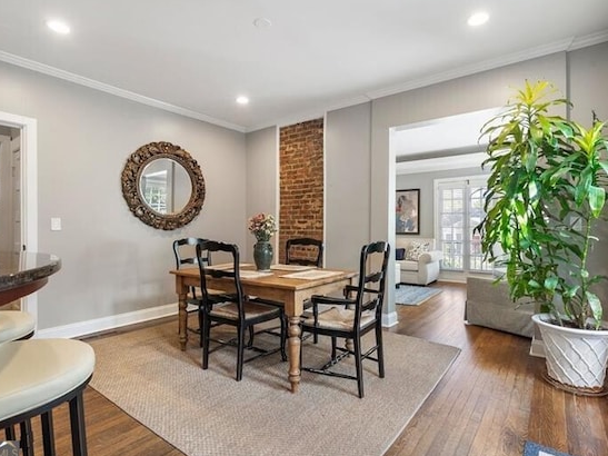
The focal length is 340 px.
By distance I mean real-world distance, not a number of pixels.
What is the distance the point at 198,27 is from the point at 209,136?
2226 mm

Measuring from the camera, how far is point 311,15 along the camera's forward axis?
8.06 ft

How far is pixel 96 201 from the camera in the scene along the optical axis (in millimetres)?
3614

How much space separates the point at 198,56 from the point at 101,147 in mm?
1532

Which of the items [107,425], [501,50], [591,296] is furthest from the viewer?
[501,50]

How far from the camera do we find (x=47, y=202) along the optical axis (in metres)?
3.27

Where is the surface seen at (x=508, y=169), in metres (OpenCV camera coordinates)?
(1.45, -0.42, 2.40)

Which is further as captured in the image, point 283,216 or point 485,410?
point 283,216

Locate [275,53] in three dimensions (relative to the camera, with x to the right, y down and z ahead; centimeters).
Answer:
(-26, -155, 301)

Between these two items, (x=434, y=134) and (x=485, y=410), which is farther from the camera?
(x=434, y=134)

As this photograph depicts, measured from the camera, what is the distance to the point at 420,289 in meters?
6.05

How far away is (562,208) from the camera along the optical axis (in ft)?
7.73

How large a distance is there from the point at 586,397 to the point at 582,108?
2168 millimetres

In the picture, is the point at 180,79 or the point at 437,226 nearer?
the point at 180,79

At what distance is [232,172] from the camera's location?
507cm

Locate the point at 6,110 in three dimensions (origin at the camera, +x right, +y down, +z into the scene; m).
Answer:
(-2.66, -1.05, 3.04)

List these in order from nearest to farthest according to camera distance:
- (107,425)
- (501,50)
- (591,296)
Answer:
(107,425) < (591,296) < (501,50)

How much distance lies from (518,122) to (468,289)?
6.60ft

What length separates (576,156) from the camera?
2191 mm

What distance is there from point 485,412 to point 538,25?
2763 mm

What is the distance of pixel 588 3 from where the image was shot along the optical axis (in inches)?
90.7

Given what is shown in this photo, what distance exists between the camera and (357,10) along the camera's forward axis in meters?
2.40

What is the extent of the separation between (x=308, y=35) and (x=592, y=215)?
2.37m
